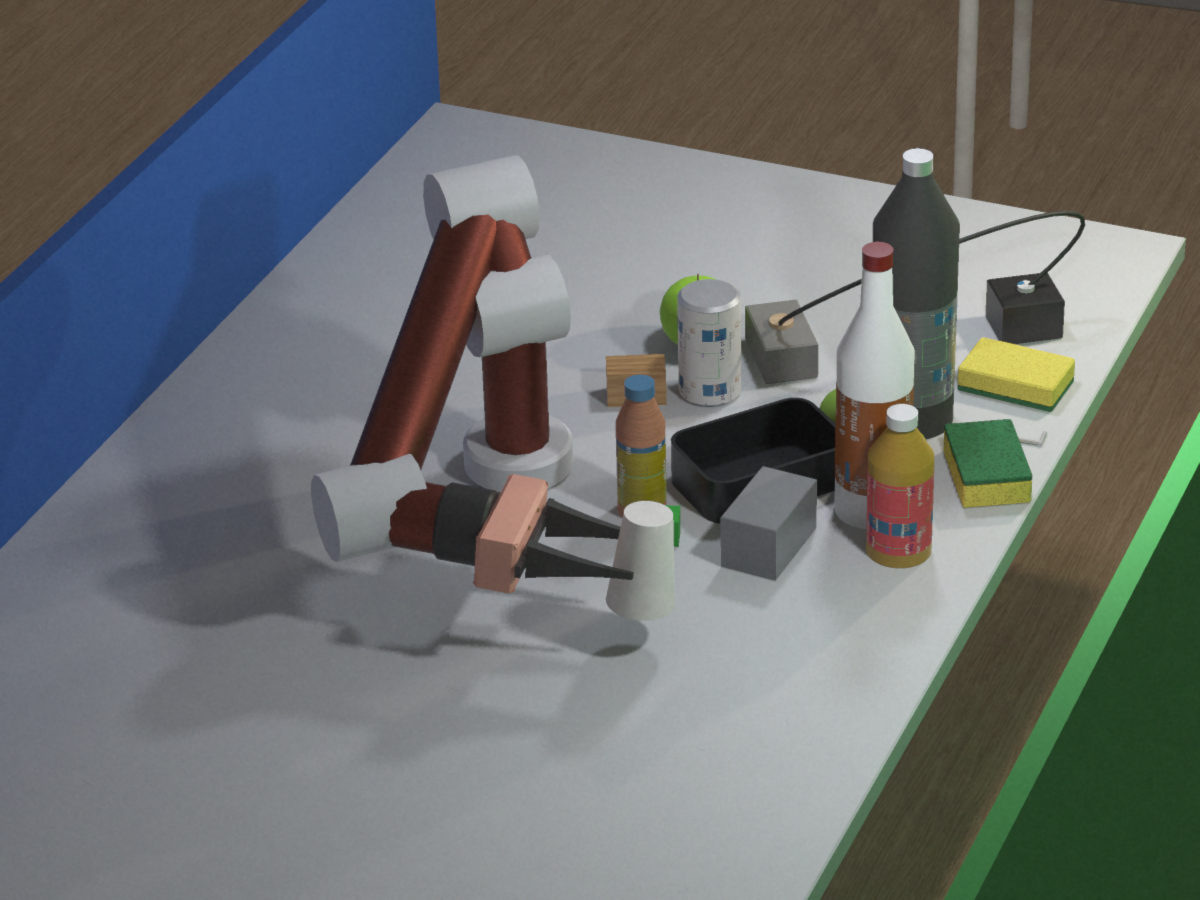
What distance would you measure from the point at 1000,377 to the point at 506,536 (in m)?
0.673

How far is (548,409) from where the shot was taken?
12.016ft

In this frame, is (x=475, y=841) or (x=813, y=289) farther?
(x=813, y=289)

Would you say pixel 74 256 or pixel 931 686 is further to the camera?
pixel 74 256

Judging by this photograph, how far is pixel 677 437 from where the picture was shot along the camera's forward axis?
364.9 centimetres

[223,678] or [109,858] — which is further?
[223,678]

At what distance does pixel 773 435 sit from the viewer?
371.2 centimetres

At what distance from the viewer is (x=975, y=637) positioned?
4537mm

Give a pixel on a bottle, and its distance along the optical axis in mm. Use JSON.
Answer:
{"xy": [640, 445], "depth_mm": 3551}

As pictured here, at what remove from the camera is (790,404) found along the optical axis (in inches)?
145.69

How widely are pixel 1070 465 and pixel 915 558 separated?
137.7 cm

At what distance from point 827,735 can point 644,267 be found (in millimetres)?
873

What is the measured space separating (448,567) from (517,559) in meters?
0.207

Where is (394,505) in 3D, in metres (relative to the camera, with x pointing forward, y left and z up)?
(3.393, 0.194, -0.052)

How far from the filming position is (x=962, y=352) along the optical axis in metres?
3.859

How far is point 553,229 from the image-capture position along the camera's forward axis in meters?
4.103

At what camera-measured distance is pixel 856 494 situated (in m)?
3.566

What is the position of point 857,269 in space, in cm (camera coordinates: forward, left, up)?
(401.1, -28.8, 20.2)
